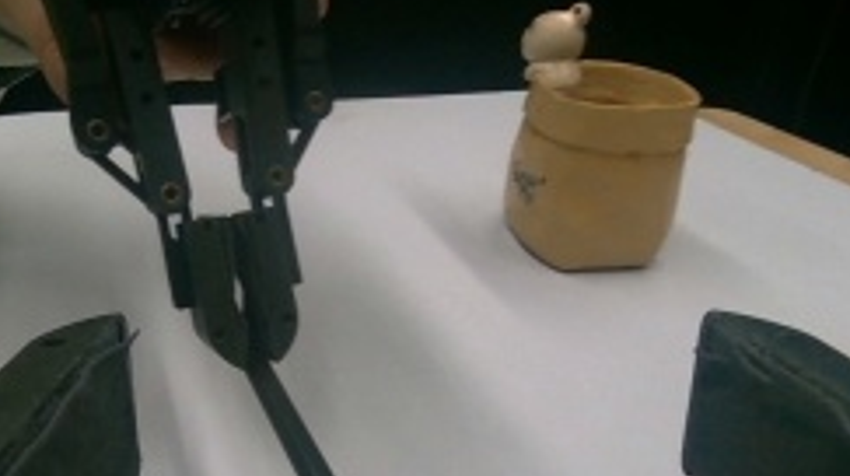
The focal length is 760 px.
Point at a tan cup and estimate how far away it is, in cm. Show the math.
Location: (606, 127)
Opposite edges: (516, 149), (677, 185)
Size in the image = √((677 − 516)² + (185 − 149)²) = 165 px
True size ≈ 7.0 cm
Depth = focal length × true size ÷ size in the image = 760 × 7.0 ÷ 165 = 32.2 cm
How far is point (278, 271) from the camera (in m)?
0.199
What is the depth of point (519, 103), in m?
0.568
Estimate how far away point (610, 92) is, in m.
0.355
